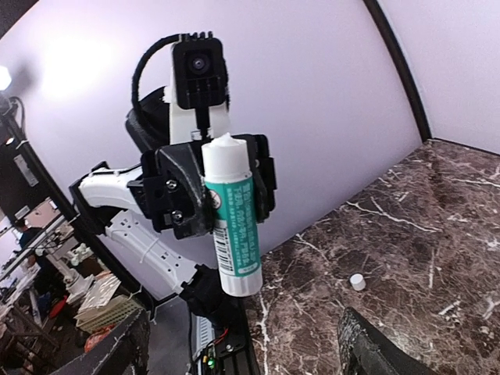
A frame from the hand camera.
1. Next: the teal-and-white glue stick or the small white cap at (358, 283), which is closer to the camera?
The teal-and-white glue stick.
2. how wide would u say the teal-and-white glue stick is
1.8 centimetres.
